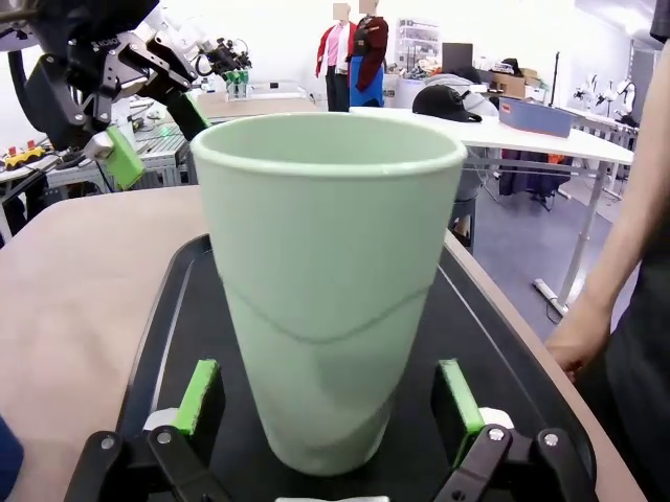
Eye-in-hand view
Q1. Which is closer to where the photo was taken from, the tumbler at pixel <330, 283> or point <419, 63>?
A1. tumbler at pixel <330, 283>

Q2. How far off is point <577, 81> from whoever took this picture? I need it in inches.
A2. 155.5

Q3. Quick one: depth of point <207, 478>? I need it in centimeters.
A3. 7.4

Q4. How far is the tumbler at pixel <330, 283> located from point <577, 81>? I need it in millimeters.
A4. 5589

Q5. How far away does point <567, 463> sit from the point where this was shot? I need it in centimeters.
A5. 7.0

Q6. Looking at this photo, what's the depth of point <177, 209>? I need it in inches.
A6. 18.7

